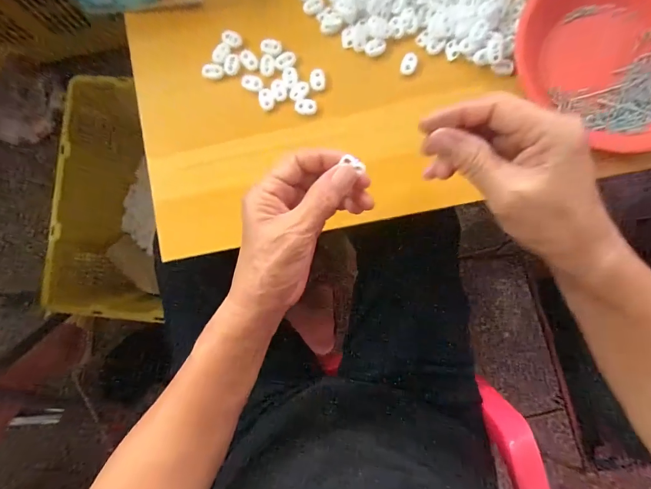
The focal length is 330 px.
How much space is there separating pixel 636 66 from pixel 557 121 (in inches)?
10.19

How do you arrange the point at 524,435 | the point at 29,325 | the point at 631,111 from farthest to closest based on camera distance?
the point at 29,325
the point at 524,435
the point at 631,111

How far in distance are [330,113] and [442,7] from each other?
153 mm

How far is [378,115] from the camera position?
13.80 inches

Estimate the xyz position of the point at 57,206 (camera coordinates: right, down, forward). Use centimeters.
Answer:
(-52.4, -7.4, 64.1)

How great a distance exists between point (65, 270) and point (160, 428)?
0.568 metres

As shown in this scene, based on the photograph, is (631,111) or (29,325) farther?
(29,325)

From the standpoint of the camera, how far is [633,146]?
12.21 inches

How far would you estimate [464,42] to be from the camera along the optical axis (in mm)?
334

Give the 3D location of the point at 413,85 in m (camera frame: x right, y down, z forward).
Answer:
(0.093, -0.169, 0.347)

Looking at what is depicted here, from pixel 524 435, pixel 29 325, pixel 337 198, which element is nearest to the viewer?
pixel 337 198

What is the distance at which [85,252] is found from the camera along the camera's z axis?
68.5 centimetres

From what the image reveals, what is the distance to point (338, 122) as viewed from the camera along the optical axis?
34.7cm

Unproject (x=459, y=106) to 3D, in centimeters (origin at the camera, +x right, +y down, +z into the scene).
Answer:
(8.3, -8.5, 20.3)

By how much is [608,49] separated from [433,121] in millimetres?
280

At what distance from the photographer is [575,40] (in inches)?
13.26

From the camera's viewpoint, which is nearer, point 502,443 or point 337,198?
point 337,198

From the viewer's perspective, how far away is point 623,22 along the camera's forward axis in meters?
0.342

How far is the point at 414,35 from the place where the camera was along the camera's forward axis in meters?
0.342

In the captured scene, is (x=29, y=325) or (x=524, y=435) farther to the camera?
(x=29, y=325)

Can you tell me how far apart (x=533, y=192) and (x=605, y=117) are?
0.742 feet

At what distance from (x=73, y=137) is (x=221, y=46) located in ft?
1.650

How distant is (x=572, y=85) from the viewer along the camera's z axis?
1.096ft
